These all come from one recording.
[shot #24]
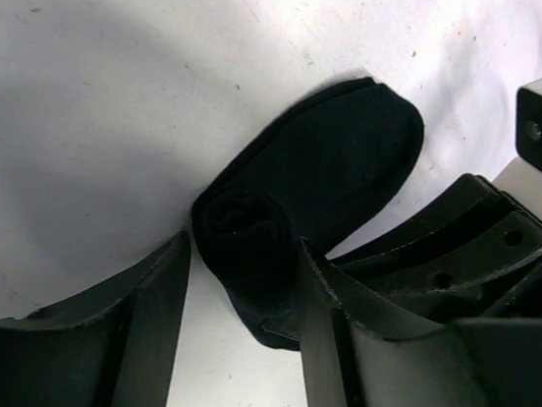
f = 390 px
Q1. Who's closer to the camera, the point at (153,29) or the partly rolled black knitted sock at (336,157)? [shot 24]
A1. The point at (153,29)

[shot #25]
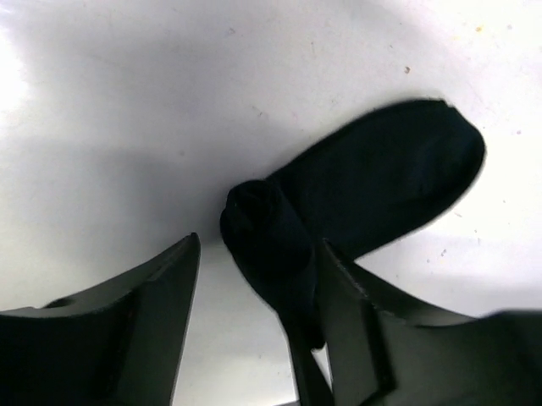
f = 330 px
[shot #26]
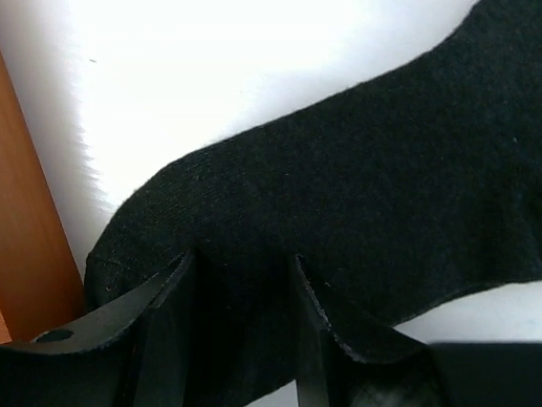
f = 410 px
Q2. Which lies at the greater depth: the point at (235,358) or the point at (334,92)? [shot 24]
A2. The point at (235,358)

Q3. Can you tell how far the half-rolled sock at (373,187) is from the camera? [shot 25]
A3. Approx. 174 millimetres

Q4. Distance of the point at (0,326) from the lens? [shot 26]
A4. Approx. 109 millimetres

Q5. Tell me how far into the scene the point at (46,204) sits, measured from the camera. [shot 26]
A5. Approx. 142 millimetres

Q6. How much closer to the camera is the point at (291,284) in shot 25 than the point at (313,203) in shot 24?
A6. 25 millimetres

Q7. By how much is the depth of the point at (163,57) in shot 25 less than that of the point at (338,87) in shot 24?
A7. 57 millimetres

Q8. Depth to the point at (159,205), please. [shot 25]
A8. Approx. 140 millimetres

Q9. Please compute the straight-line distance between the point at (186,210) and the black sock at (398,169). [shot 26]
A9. Approx. 73 millimetres

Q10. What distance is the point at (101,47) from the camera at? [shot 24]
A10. Approx. 99 millimetres

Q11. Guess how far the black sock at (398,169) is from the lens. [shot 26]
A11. Approx. 141 millimetres

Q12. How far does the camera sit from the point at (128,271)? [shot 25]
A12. Approx. 99 millimetres

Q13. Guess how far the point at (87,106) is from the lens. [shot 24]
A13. Approx. 103 millimetres

